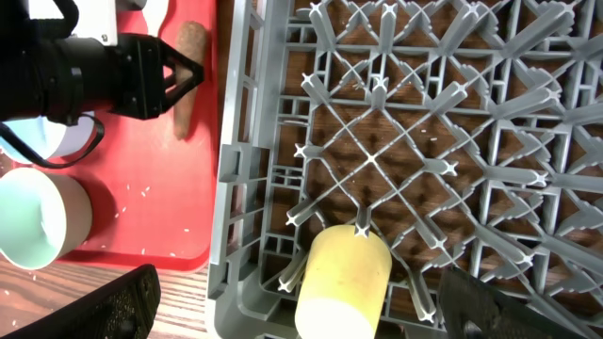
(1) From the camera, how far is pixel column 19, row 212? Use mm.
Solution: 382
(2) Is it more than 100 millimetres from the camera to the yellow cup?
Solution: Yes
(3) Nearer to camera: pixel column 347, row 24, or pixel column 187, row 152?
Solution: pixel column 347, row 24
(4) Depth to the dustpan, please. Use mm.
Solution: No dustpan in view
